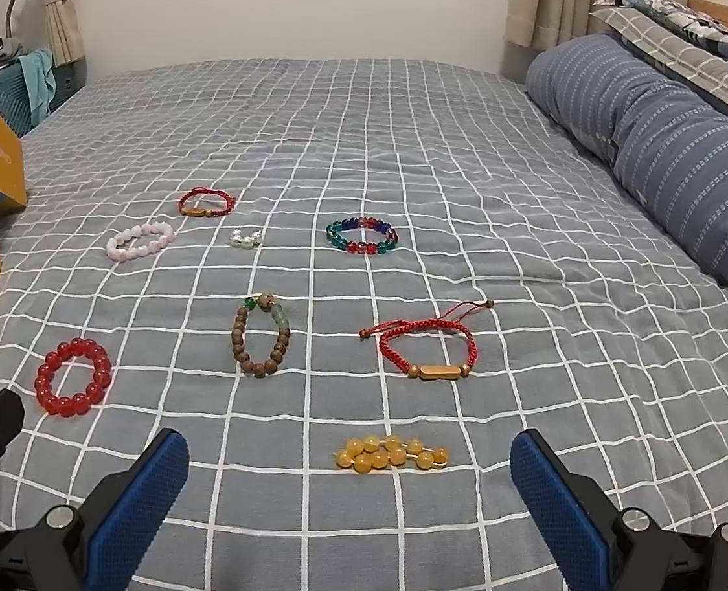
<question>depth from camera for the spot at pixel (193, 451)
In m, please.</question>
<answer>0.207</answer>
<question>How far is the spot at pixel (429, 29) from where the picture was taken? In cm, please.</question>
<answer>104.6</answer>
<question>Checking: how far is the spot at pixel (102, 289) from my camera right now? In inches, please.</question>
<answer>12.3</answer>
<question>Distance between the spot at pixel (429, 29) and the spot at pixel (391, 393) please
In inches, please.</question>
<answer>48.0</answer>
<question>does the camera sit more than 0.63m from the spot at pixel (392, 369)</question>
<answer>no</answer>
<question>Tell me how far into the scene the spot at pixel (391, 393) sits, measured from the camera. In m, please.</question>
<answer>0.255</answer>
